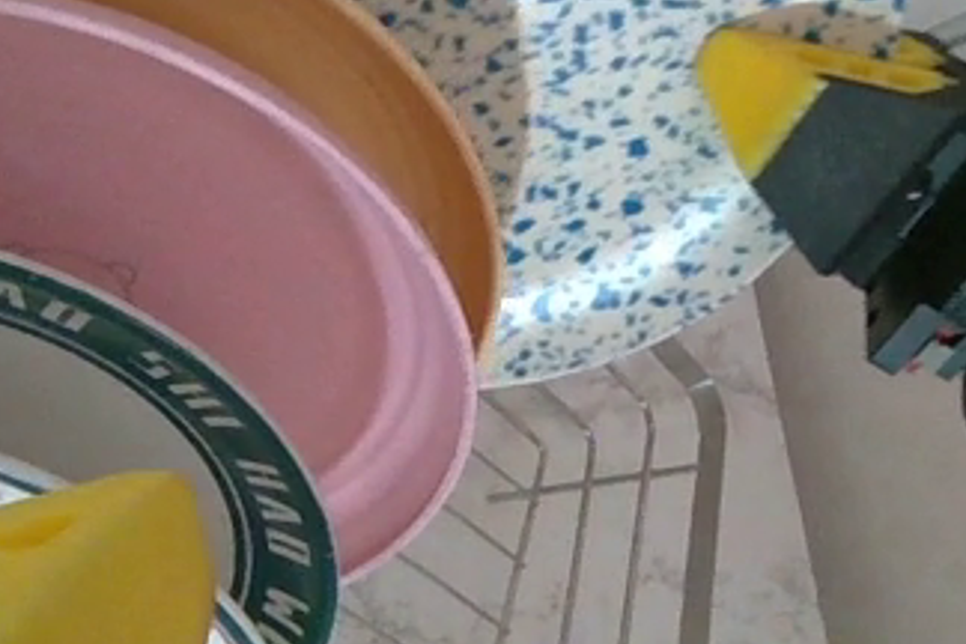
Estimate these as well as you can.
Operator: Measured horizontally, which side edge of the photo is a shorter distance from the pink plate at [52, 129]: left or right?
Robot: left
Operator: If this photo were rotated 90 degrees clockwise, would the pink plate at [52, 129] end up nearer the top or bottom?
Robot: top
